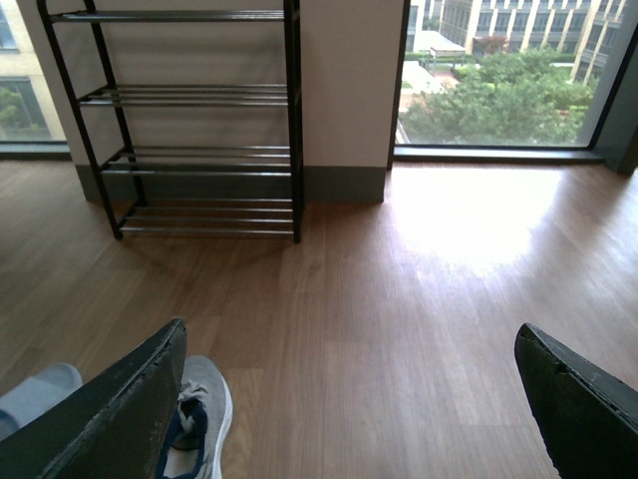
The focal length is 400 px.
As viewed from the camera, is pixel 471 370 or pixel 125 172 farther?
pixel 125 172

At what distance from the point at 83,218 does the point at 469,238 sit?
1119mm

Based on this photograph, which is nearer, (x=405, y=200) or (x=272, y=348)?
(x=272, y=348)

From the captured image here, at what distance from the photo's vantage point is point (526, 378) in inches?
3.66

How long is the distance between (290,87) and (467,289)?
1.974 ft

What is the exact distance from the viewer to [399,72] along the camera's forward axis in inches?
44.14

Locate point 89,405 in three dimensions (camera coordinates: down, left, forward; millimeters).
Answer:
(28, 40, 68)

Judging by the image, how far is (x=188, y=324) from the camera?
79.8 centimetres

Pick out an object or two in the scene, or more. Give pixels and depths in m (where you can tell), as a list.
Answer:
- sneaker (199, 409): 0.606 m
- floor-length window (498, 80)
- rack (199, 95)
- grey-skirted wall pillar (344, 99)

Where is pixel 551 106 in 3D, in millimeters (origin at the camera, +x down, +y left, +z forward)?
(-542, -915, 1548)

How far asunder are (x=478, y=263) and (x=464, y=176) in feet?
1.956

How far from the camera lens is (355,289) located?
0.896 m

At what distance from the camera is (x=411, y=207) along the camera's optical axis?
4.120 feet

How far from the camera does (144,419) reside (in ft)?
0.257

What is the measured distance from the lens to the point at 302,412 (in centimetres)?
64.1

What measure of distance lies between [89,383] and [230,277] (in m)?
0.876

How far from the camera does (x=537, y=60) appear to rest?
1.469 meters

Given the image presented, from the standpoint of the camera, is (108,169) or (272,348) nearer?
(272,348)
